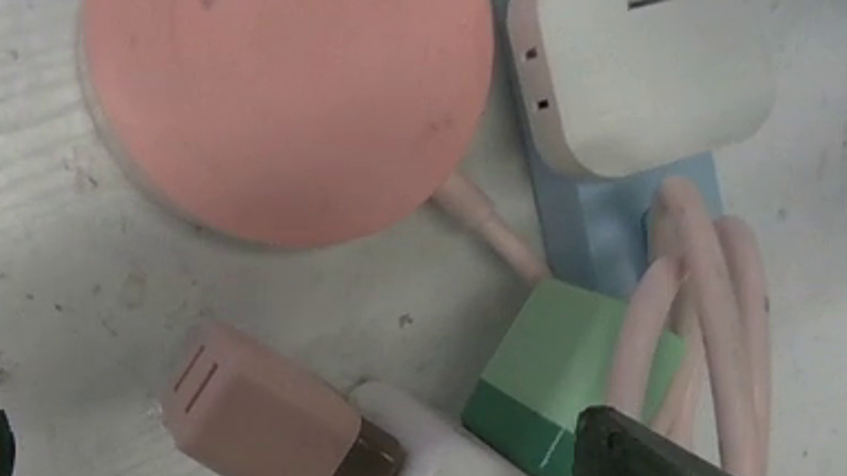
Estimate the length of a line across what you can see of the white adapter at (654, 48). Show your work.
True span ≈ 6.3 cm
Edge pixels: (520, 89), (753, 19)
Span in pixels = √((753 − 520)² + (89 − 19)²) = 243 px
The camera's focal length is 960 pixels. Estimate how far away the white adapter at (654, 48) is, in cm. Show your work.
Depth = focal length × true span / span in pixels = 960 × 6.3 / 243 = 24.9 cm
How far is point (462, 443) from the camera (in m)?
0.213
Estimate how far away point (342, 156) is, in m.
0.231
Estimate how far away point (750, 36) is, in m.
0.243
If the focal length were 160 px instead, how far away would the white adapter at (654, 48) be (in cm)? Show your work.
Depth = focal length × true span / span in pixels = 160 × 6.3 / 243 = 4.1 cm
